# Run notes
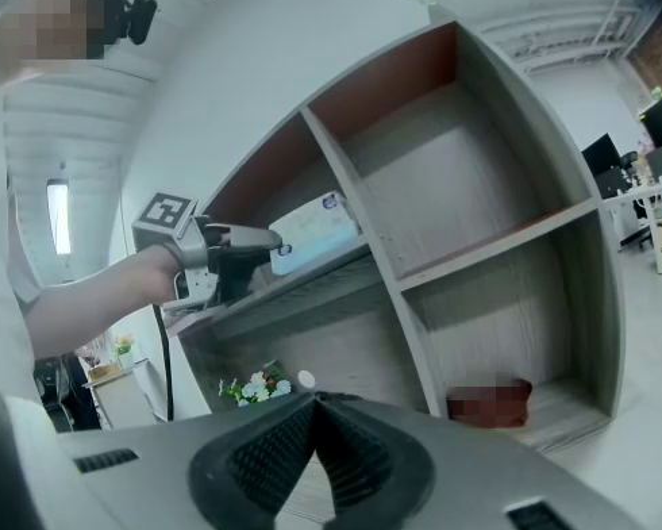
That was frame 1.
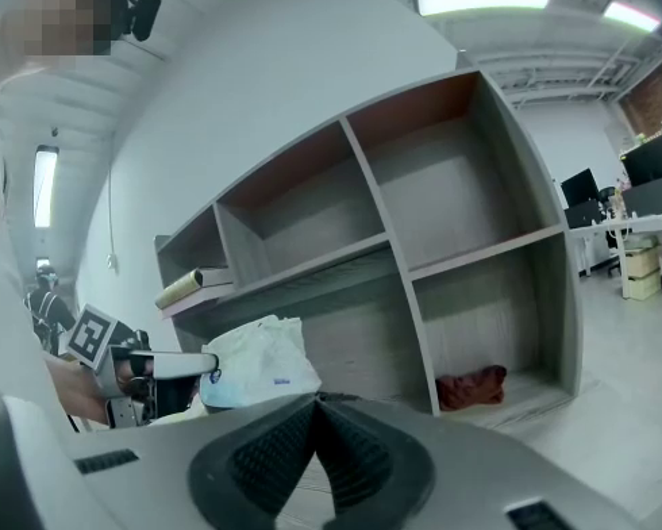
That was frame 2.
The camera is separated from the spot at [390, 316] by 41.7 centimetres.
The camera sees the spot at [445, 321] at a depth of 37.8 centimetres.
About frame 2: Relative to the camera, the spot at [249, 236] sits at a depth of 47.9 centimetres.
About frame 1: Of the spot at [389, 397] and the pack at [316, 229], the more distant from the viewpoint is the spot at [389, 397].
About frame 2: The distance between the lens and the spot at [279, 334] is 18.3 centimetres.
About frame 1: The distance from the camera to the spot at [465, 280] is 30.0 centimetres.
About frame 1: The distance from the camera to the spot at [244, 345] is 54.4 centimetres.
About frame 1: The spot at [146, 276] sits 18.0 centimetres from the camera.
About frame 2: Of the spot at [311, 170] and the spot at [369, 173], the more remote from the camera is the spot at [311, 170].
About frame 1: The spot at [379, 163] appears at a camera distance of 35.7 centimetres.
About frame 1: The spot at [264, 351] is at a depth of 51.1 centimetres.
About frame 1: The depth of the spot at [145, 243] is 19.5 centimetres.
